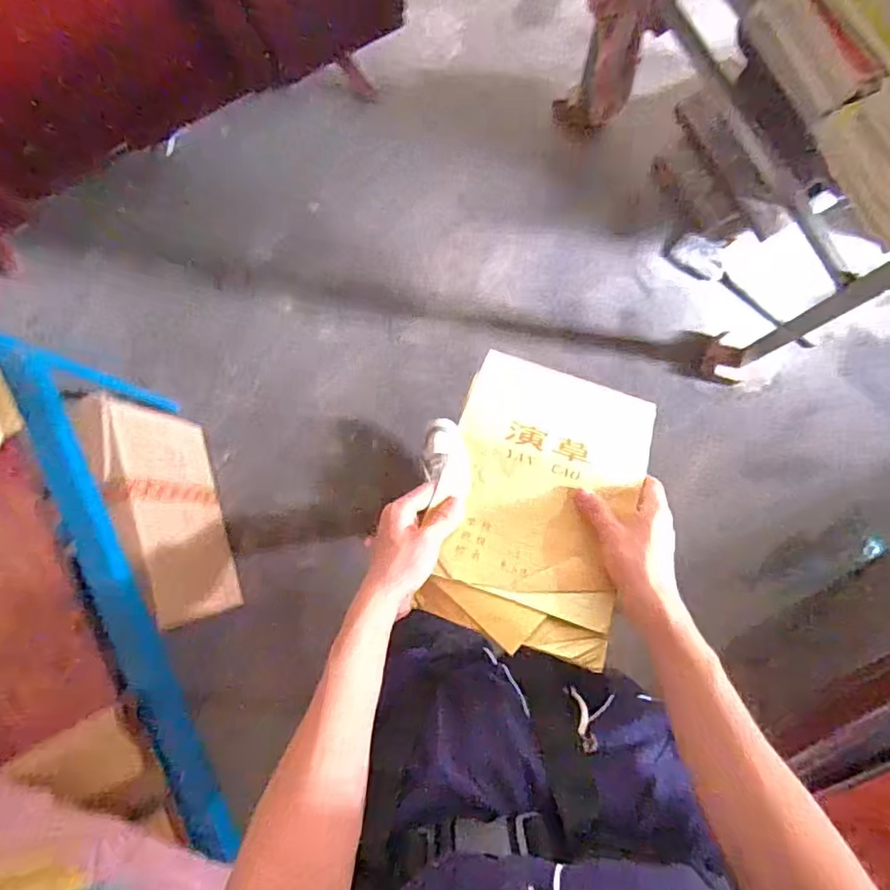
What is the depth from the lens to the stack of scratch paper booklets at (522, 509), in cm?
55.7
